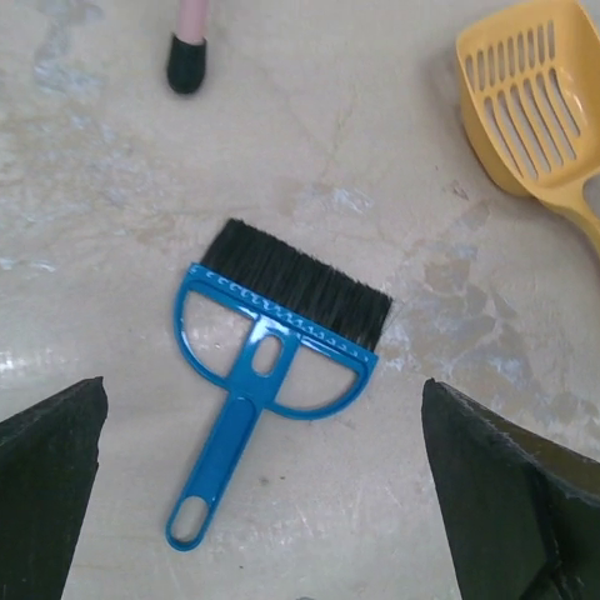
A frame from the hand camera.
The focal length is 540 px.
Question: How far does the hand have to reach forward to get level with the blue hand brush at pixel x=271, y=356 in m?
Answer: 0.082 m

